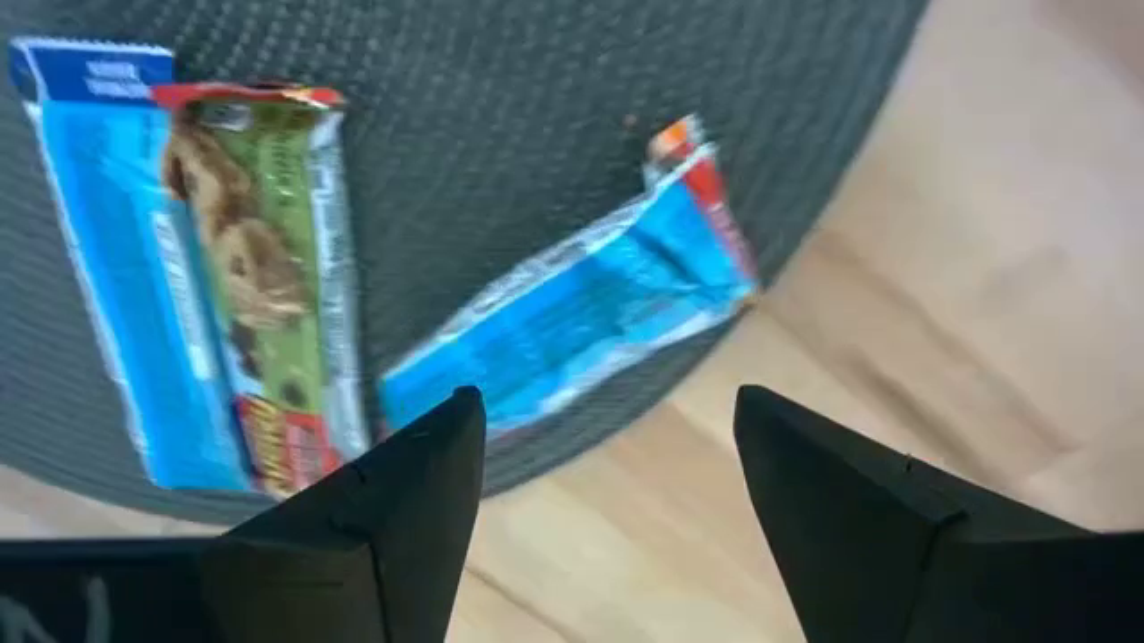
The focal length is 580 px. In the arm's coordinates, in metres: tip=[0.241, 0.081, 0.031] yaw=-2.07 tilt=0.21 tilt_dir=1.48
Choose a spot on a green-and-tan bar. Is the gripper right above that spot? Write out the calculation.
Green-and-tan bar: at (260, 252)
Spot straight below the gripper: (639, 352)
Error right in the image ≈ -0.089 m
Error up in the image ≈ 0.021 m
Image right, in the arm's axes = (cos(yaw), sin(yaw)) = (cos(-2.07), sin(-2.07)) = (-0.479, -0.878)
Image up, in the arm's axes = (-sin(yaw), cos(yaw)) = (0.878, -0.479)
Move = error right · image right + error up · image up = -0.089 · (-0.479, -0.878) + 0.021 · (0.878, -0.479) = (0.061, 0.068) m
Goal = tip + move = (0.241, 0.081) + (0.061, 0.068) = (0.302, 0.149) m
Length of the move = √(0.061² + 0.068²) = 0.091 m
Lined up (within 0.02 m)? 0.091 ≥ 0.02, so no
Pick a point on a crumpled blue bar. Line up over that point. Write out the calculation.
Crumpled blue bar: at (572, 304)
Spot straight below the gripper: (639, 352)
Error right in the image ≈ -0.015 m
Error up in the image ≈ 0.011 m
Image right, in the arm's axes = (cos(yaw), sin(yaw)) = (cos(-2.07), sin(-2.07)) = (-0.479, -0.878)
Image up, in the arm's axes = (-sin(yaw), cos(yaw)) = (0.878, -0.479)
Move = error right · image right + error up · image up = -0.015 · (-0.479, -0.878) + 0.011 · (0.878, -0.479) = (0.017, 0.008) m
Goal = tip + move = (0.241, 0.081) + (0.017, 0.008) = (0.258, 0.089) m
Length of the move = √(0.017² + 0.008²) = 0.019 m
Lined up before moving (within 0.02 m)? 0.019 < 0.02, so yes
